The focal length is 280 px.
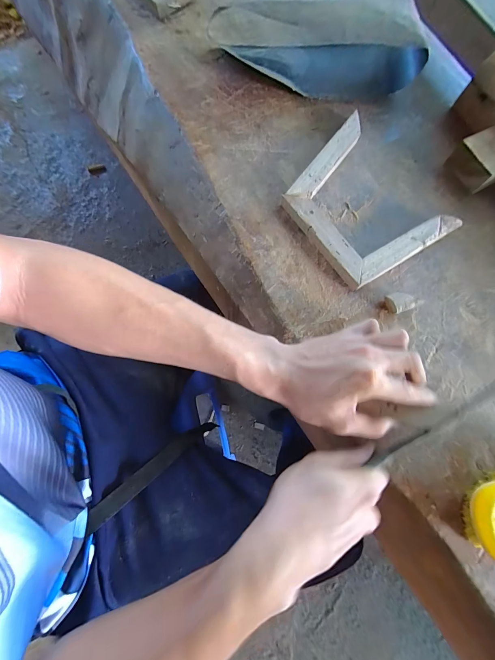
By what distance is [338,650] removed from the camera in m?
0.823

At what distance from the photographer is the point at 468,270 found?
343 mm

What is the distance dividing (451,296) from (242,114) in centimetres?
35.8

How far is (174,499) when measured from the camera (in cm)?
38.9

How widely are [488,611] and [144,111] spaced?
0.705 m

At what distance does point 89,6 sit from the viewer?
0.460 meters

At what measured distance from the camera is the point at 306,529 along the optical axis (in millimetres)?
209

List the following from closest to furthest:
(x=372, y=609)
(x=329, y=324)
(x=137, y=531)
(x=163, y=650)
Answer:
1. (x=163, y=650)
2. (x=329, y=324)
3. (x=137, y=531)
4. (x=372, y=609)

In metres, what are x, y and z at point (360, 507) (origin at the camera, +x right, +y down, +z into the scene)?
(0.091, 0.143, 0.225)

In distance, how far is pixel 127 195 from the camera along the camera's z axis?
1.130m

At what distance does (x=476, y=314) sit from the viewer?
33.0 centimetres

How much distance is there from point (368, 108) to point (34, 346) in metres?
0.588

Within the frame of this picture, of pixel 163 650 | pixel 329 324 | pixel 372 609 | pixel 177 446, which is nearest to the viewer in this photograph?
pixel 163 650

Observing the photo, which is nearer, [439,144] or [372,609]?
[439,144]

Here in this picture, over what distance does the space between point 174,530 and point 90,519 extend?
106mm

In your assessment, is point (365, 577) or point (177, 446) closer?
point (177, 446)

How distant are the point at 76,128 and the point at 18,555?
165.8 cm

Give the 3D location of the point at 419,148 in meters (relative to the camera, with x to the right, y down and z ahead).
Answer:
(0.235, -0.248, 0.384)

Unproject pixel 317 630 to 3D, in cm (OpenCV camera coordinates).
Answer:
(20.6, 88.3, 82.7)

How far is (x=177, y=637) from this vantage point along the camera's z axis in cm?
19.1

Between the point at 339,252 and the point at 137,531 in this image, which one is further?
the point at 137,531

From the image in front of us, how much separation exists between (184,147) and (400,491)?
0.478m

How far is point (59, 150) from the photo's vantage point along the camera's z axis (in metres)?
1.241
